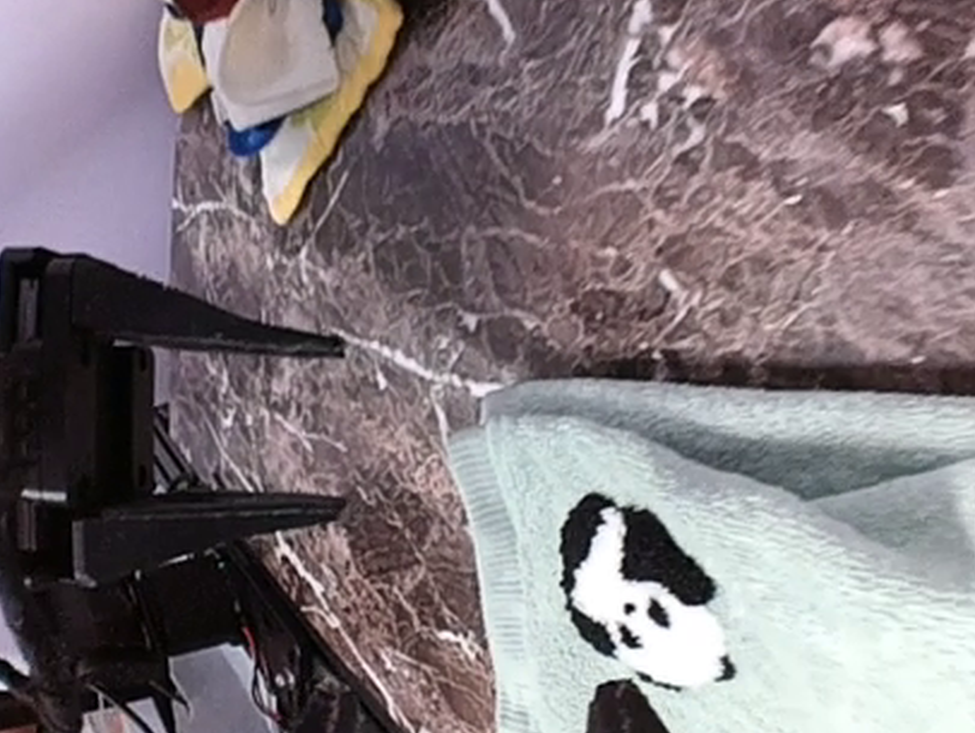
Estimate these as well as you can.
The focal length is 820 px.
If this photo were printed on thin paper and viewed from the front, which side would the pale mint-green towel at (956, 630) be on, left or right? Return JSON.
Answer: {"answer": "right"}
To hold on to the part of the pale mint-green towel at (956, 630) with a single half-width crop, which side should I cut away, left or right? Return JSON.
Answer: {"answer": "left"}
